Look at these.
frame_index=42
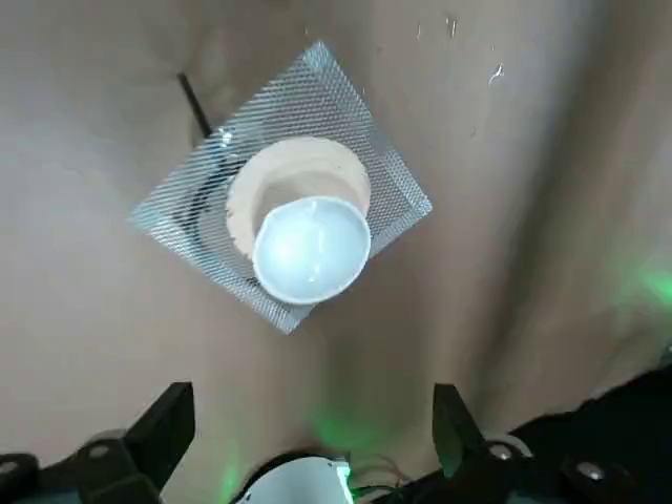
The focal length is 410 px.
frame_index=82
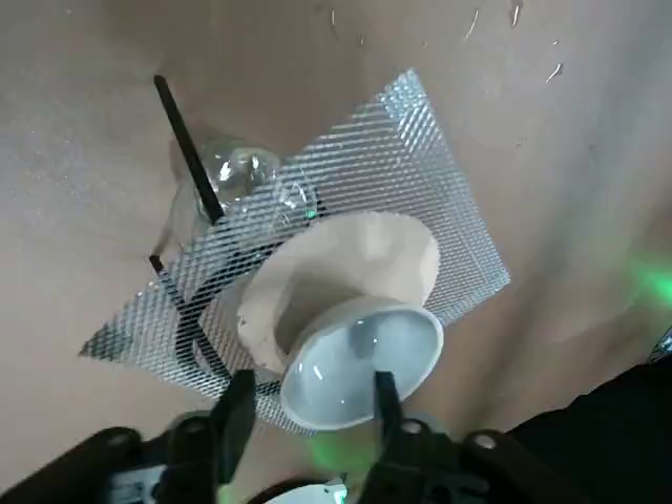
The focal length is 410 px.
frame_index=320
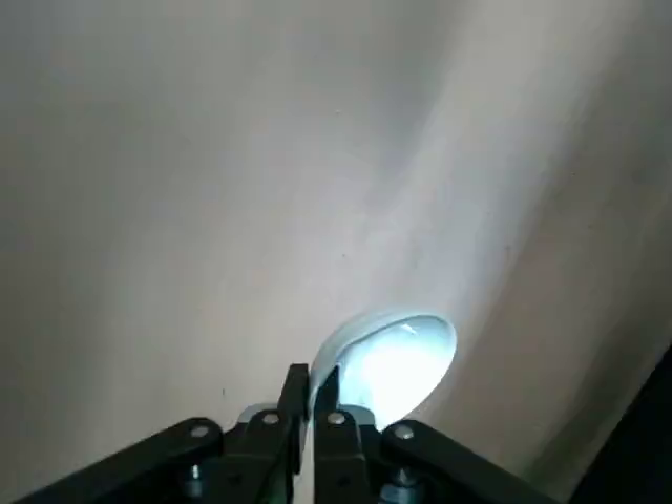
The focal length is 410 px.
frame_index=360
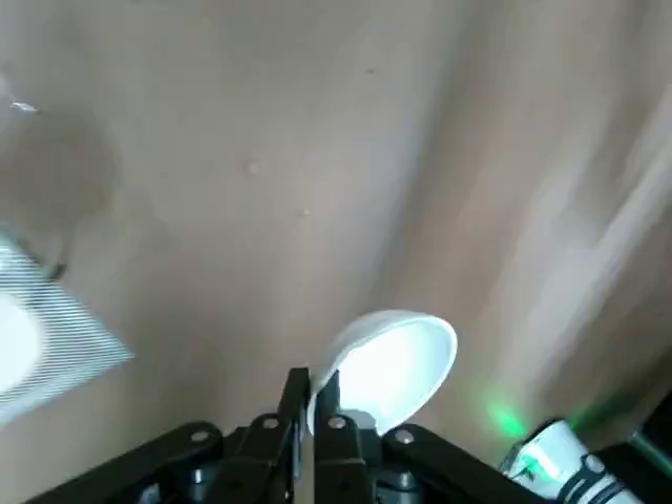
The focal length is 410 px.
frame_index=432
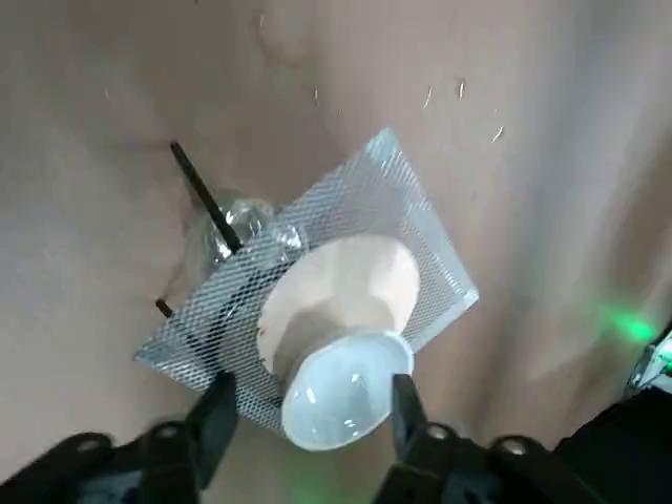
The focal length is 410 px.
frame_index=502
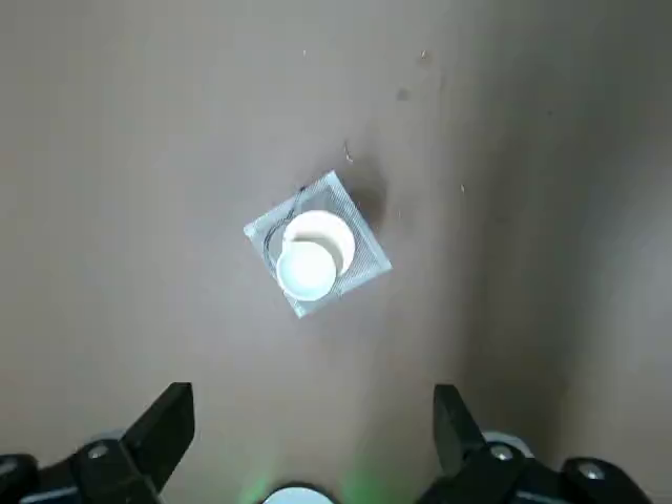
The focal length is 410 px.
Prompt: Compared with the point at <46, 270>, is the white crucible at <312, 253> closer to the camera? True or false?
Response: true

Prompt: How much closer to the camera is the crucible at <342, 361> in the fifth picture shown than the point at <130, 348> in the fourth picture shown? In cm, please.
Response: 23.4 cm

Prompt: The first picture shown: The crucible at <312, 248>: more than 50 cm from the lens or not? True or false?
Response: false

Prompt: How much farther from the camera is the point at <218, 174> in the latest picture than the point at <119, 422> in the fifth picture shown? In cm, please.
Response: 28.2 cm

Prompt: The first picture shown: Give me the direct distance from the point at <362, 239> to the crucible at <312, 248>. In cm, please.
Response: 2.9 cm

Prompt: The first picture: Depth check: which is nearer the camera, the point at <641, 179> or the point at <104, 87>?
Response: the point at <104, 87>

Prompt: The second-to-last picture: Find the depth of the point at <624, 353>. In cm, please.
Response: 86.9 cm

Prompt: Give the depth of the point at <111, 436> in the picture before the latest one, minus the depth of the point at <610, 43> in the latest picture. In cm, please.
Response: -19.4 cm

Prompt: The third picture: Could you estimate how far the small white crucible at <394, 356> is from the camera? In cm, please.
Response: 15.6 cm

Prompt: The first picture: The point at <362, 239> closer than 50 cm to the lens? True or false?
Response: true

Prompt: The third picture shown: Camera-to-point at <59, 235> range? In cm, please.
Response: 29.0 cm

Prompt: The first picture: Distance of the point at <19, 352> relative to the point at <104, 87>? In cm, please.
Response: 23.7 cm

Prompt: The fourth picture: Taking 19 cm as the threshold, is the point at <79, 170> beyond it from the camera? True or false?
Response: true

